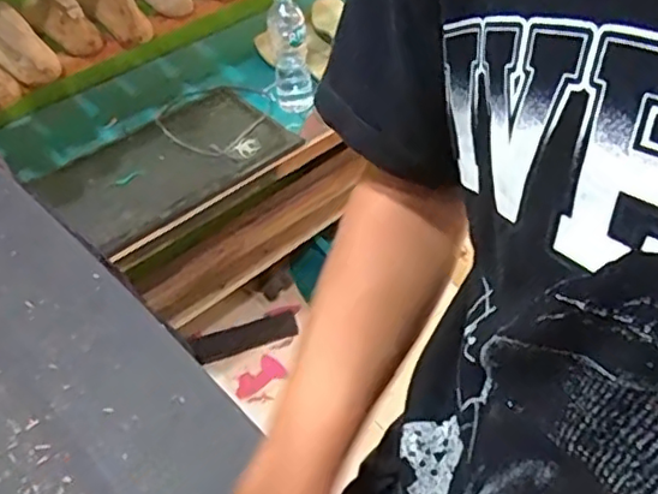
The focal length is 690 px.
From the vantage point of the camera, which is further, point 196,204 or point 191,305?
point 191,305

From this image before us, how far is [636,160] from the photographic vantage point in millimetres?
197

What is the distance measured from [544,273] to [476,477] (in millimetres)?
113

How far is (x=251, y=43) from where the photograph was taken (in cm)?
141.8

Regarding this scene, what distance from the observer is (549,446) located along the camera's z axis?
279 mm

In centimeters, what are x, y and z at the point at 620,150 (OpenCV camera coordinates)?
(8.7, -2.9, 20.1)

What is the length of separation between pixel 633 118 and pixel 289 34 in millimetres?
1053

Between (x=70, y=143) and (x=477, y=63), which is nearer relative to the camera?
(x=477, y=63)

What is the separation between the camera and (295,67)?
1242 millimetres

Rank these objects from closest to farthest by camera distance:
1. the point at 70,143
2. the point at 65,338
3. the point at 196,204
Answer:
1. the point at 65,338
2. the point at 196,204
3. the point at 70,143

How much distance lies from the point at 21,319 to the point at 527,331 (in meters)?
0.492

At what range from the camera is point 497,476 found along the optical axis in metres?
0.301

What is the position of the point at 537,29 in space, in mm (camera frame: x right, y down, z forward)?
(69, -72, 221)

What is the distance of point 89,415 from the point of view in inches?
21.07

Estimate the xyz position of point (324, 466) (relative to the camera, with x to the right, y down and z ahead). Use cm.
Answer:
(-0.2, 12.4, 40.0)

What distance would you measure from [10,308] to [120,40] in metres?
0.495

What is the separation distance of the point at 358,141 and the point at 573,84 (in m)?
0.208

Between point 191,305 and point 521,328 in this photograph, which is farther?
point 191,305

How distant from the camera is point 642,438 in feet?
0.775

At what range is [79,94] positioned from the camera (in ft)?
4.414

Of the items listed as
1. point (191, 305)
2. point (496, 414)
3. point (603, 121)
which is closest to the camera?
point (603, 121)

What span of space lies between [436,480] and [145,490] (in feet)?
0.751

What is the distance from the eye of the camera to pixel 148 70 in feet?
4.633
